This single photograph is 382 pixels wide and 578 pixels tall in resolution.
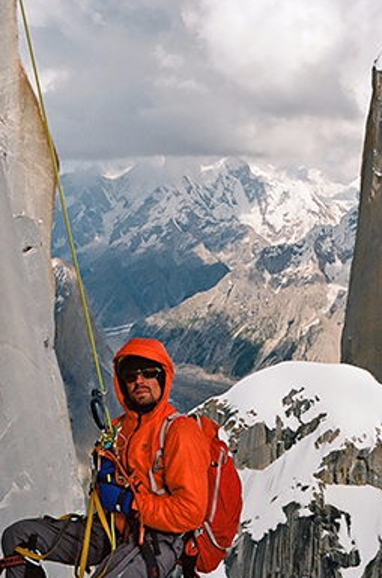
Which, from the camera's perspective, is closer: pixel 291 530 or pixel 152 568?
pixel 152 568

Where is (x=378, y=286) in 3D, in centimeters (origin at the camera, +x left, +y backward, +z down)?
(-1172, -5182, -13)

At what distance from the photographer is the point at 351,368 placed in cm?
4297

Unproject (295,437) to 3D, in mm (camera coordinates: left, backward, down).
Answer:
(-5298, -41819, 7516)

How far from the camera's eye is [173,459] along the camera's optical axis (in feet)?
16.6

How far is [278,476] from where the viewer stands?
136 feet

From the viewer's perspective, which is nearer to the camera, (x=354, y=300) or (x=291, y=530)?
(x=291, y=530)

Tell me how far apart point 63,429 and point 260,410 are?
116 feet

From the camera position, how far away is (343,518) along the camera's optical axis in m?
39.1

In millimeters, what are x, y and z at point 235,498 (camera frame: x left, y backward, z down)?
(-295, -5500, 1399)

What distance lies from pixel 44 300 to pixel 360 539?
3272cm

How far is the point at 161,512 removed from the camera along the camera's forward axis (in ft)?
16.5

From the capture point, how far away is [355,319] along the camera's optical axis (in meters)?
53.3

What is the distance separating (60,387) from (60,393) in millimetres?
87

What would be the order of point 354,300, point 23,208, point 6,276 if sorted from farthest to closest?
point 354,300 > point 23,208 > point 6,276

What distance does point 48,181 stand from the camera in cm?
976

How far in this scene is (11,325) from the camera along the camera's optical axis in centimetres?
671

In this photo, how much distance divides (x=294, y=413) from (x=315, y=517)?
5420mm

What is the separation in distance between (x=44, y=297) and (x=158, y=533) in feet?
15.3

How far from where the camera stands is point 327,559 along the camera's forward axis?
39018 mm

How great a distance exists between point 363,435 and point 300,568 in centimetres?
711

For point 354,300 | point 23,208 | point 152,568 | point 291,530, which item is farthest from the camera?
point 354,300
